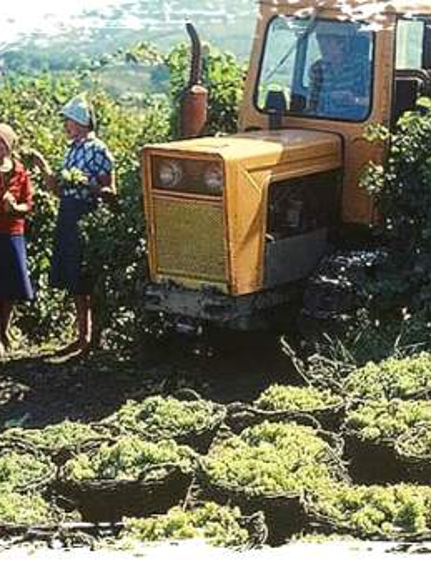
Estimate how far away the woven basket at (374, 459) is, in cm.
574.2
